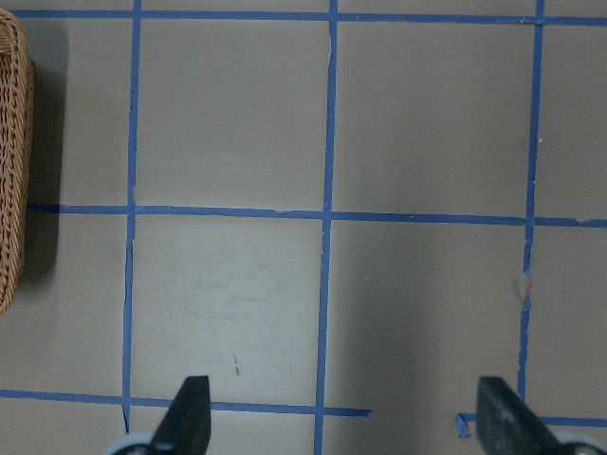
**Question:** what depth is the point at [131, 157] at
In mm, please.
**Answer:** Around 530 mm

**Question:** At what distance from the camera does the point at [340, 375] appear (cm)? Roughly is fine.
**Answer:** Around 53 cm

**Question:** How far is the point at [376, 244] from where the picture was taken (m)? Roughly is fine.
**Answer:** Around 0.52 m

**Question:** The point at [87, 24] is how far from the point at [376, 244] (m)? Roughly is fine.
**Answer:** Around 0.43 m

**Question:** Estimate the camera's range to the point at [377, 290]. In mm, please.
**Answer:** Around 527 mm

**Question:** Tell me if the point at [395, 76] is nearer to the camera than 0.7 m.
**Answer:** Yes

